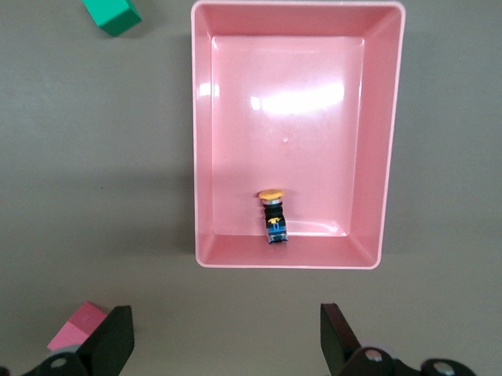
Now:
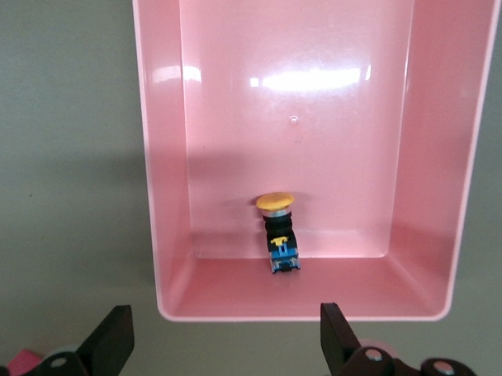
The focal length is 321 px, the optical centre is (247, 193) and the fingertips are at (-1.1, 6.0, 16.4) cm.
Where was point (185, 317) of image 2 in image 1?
[212, 265]
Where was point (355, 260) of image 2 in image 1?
[326, 237]
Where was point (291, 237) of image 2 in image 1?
[282, 218]
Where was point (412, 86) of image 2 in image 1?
[362, 119]
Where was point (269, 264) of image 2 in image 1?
[267, 238]
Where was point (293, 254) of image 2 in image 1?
[283, 230]
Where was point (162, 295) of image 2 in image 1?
[199, 252]
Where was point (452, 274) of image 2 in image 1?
[380, 238]
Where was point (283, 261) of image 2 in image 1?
[276, 235]
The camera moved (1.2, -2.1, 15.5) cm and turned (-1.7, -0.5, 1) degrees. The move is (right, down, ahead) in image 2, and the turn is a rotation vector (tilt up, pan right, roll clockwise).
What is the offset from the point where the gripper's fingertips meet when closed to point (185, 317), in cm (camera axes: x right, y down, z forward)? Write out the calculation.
Same point in image 1: (212, 265)
Lens distortion: small
With the camera's turn undone = (212, 265) rotated by (1.7, 0.5, -1) degrees = (216, 256)
Disparity in y = 256 − 317 = -61 px
Pixels from centre = 256 − 193 = 63 px
Depth = (focal length × move down − pixels from centre × move ahead) / disparity = (321 × (-2.1) − 63 × 15.5) / (-61) = (-674.1 − 976.5) / (-61) = -1650.6 / (-61) = 27.1 cm
Right of the camera ≈ -5.3 cm
Down from the camera ≈ 10.6 cm
From the fingertips = (right, down, depth) − fingertips = (-5.3, 10.6, 27.1) − (-1.1, 6.0, 16.4) = (-4.2, 4.6, 10.7) cm
Would the fingertips close on that exact spot? no
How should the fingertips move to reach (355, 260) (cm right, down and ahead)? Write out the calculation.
Same point in image 1: (326, 237)
Lens distortion: small
With the camera's turn undone = (326, 237) rotated by (1.7, 0.5, -1) degrees = (329, 226)
Disparity in y = 226 − 260 = -34 px
Pixels from centre = 226 − 193 = 33 px
Depth = (focal length × move down − pixels from centre × move ahead) / disparity = (321 × (-2.1) − 33 × 15.5) / (-34) = (-674.1 − 511.5) / (-34) = -1185.6 / (-34) = 34.9 cm
Right of the camera = (x − centre x) × depth / focal length = (355 − 247) × 34.9 / 321 = 11.7 cm
Down from the camera = (y − centre y) × depth / focal length = (260 − 193) × 34.9 / 321 = 7.3 cm
From the fingertips = (right, down, depth) − fingertips = (11.7, 7.3, 34.9) − (-1.1, 6.0, 16.4) = (12.8, 1.3, 18.5) cm
Would the fingertips close on that exact spot? no
